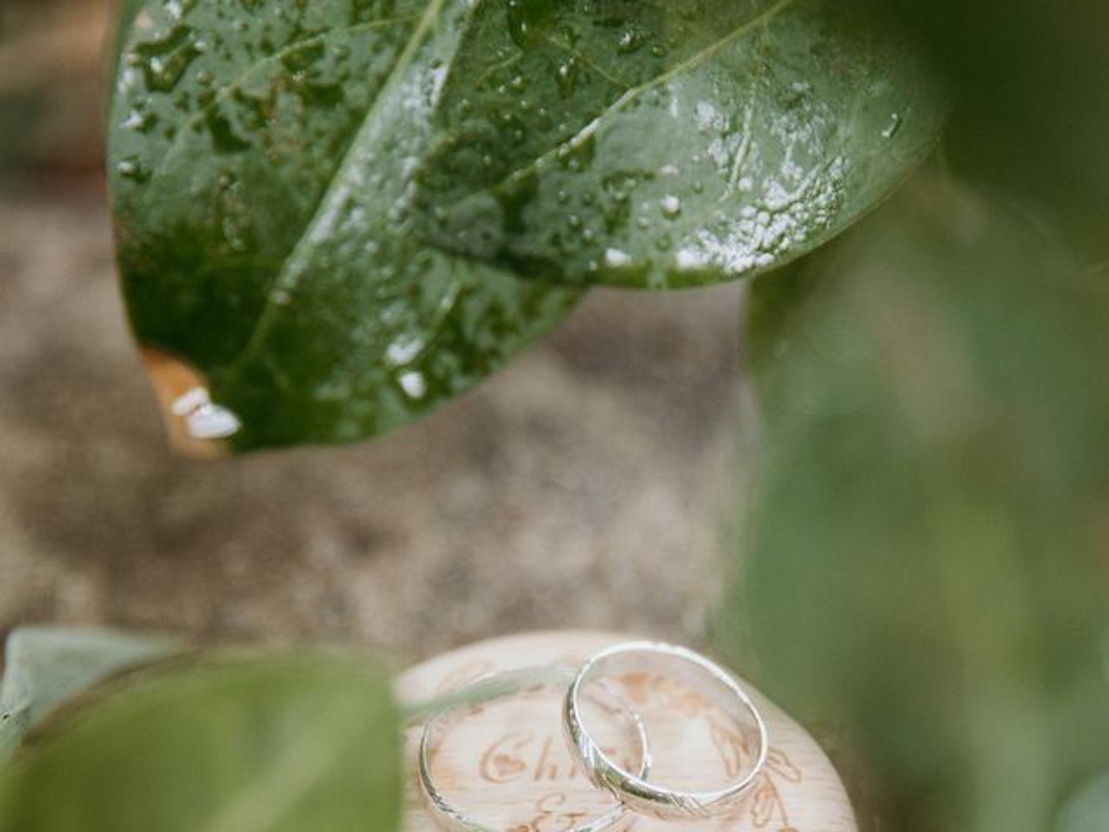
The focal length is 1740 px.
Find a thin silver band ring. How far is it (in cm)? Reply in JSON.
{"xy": [638, 782], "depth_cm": 16.9}
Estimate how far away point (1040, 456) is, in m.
0.20
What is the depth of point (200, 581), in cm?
22.7
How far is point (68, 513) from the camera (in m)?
0.23
